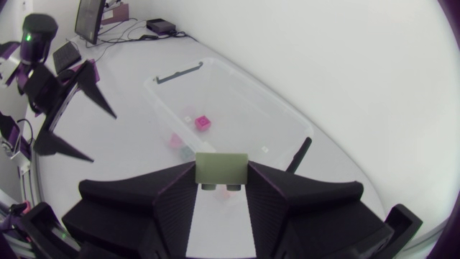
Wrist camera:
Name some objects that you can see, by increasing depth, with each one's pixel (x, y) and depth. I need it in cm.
- pink toy block: [175, 142], 40.0 cm
- pink toy block: [202, 123], 42.7 cm
- clear plastic bin: [205, 104], 44.1 cm

